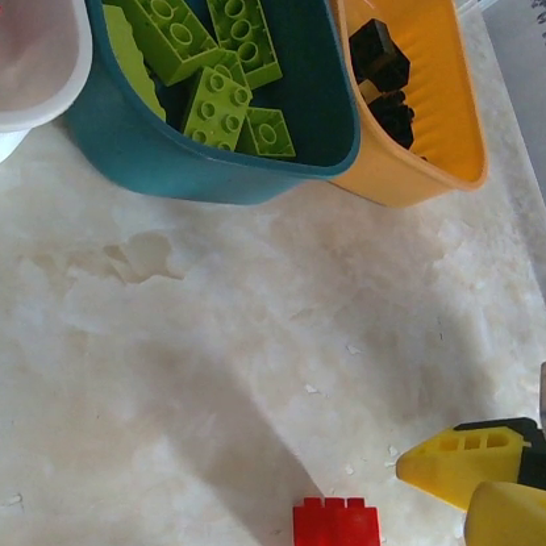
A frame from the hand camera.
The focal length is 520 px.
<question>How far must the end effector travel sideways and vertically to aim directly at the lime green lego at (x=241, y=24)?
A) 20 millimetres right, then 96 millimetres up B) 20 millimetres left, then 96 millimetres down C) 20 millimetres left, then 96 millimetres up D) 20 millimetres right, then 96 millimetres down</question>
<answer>A</answer>
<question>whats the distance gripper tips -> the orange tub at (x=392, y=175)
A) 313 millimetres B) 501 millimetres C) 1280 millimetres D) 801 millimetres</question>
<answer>A</answer>
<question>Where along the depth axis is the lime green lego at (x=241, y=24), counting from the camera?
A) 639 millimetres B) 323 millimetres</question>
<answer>B</answer>
